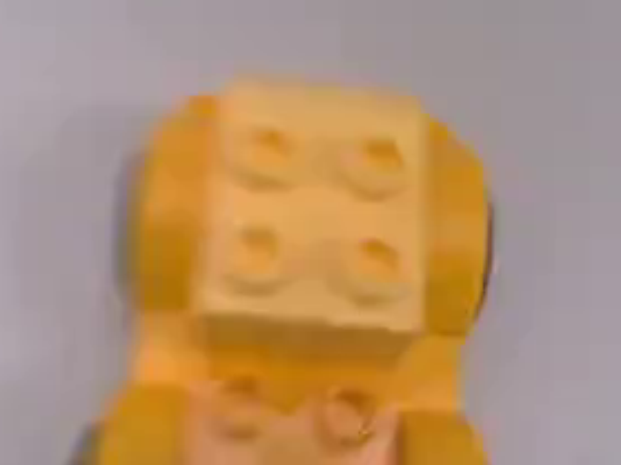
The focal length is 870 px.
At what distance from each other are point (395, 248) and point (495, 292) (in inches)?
1.87

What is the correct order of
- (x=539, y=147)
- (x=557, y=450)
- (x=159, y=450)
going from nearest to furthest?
1. (x=159, y=450)
2. (x=557, y=450)
3. (x=539, y=147)

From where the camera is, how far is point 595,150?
0.184 meters

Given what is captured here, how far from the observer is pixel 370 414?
131mm

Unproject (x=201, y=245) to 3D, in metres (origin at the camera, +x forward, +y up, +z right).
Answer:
(0.129, -0.002, -0.016)

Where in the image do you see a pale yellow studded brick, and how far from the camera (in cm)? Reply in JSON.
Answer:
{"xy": [312, 205], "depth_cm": 13.0}

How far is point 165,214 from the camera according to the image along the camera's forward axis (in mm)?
134

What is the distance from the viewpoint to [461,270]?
0.446 feet

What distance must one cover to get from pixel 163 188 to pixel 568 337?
8.3 centimetres

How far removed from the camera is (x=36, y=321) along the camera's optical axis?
0.520ft

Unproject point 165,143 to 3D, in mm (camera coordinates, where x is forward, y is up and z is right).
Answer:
(141, 15, -24)

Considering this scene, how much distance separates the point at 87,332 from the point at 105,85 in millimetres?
53

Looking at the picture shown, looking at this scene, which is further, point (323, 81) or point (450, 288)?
point (323, 81)

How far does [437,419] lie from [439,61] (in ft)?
0.287

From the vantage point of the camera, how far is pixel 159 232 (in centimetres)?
13.5

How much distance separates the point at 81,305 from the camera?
16.0 cm

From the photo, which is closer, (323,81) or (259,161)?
(259,161)

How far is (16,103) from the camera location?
0.176 meters
